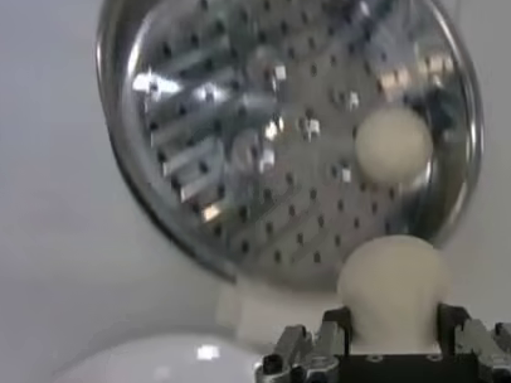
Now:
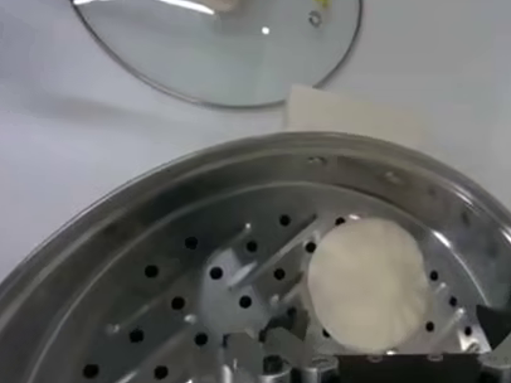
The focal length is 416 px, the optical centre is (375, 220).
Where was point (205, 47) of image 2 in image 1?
out of view
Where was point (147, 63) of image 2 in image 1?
out of view
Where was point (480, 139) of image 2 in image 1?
hidden
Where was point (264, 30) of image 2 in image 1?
out of view
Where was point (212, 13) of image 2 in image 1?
out of view
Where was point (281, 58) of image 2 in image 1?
out of view
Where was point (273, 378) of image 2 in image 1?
on the gripper
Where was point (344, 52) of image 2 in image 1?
out of view
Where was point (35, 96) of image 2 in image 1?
out of view
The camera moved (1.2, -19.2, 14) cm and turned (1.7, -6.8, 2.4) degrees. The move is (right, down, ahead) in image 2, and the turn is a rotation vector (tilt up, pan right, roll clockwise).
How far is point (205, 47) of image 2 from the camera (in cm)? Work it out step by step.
Same point in image 1: out of view, so can't triangulate
Estimated depth ≈ 39.8 cm
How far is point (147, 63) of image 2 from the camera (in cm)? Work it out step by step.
Same point in image 1: out of view, so can't triangulate
Estimated depth ≈ 37.8 cm
